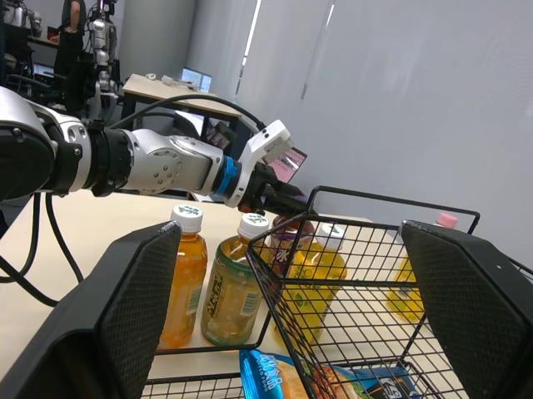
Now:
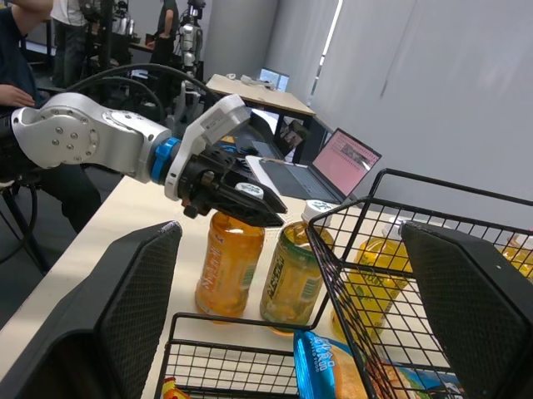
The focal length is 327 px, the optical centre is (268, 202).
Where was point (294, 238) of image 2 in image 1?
[231, 254]
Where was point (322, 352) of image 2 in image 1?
[269, 369]
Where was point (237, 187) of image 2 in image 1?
moved
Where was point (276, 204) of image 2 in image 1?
moved
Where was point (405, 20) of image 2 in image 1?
[321, 26]
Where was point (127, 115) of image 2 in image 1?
moved
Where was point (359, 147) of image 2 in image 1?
hidden
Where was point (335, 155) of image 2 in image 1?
hidden
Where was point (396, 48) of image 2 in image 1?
[314, 52]
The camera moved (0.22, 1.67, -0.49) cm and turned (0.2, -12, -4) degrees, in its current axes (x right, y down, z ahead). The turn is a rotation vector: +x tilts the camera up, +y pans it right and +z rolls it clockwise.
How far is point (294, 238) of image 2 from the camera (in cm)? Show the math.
Same point in image 1: (231, 254)
Lens distortion: small
Without the rotation = (231, 254) rotated by (-0.2, 12, 4) degrees = (296, 255)
Disparity in y = 255 − 238 = 17 px
Pixels from centre = 255 − 202 = 53 px
Depth = (focal length × move down − pixels from centre × move ahead) ÷ disparity = (327 × 1.67 − 53 × (-0.49)) ÷ 17 = (546.09 − (-25.97)) ÷ 17 = 572.06 ÷ 17 = 33.7 cm
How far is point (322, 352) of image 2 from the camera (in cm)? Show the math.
Same point in image 1: (269, 369)
Lens distortion: small
Without the rotation = (269, 369) rotated by (-0.2, 12, 4) degrees = (326, 376)
Disparity in y = 376 − 352 = 24 px
Pixels from centre = 376 − 202 = 174 px
Depth = (focal length × move down − pixels from centre × move ahead) ÷ disparity = (327 × 1.67 − 174 × (-0.49)) ÷ 24 = (546.09 − (-85.26)) ÷ 24 = 631.35 ÷ 24 = 26.3 cm
